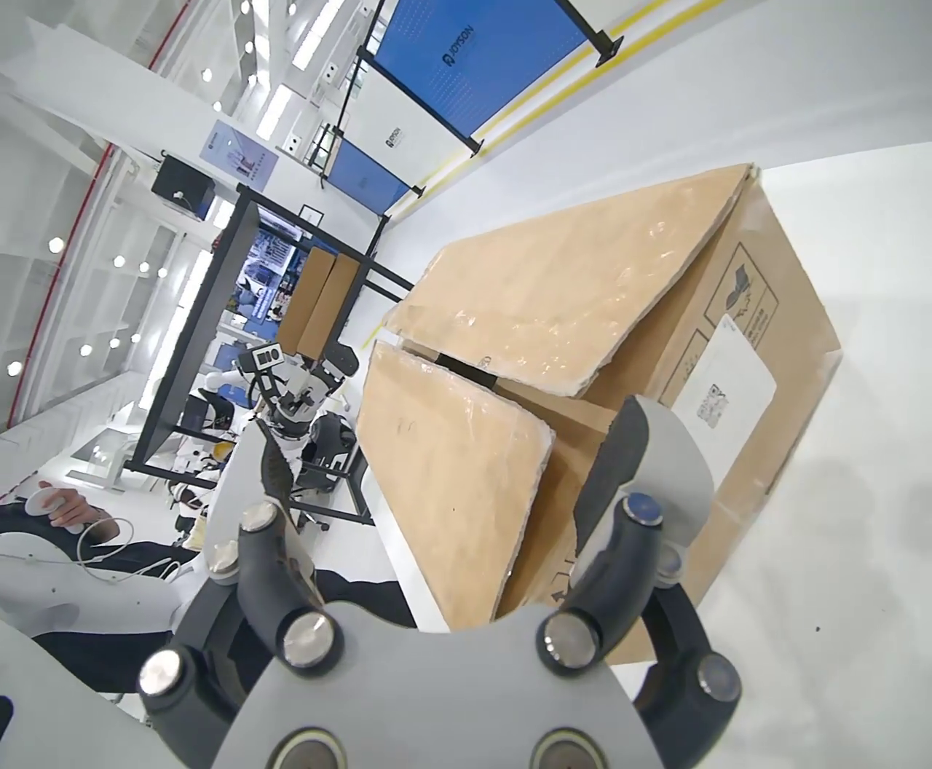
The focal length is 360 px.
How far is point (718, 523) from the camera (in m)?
0.20
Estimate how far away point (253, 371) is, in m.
0.52
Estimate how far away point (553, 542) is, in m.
0.15
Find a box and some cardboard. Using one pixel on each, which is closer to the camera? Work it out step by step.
Box: at (678, 295), depth: about 14.2 cm
Cardboard: at (344, 271), depth: about 93.4 cm
Comparison: 14.2 < 93.4
Answer: box
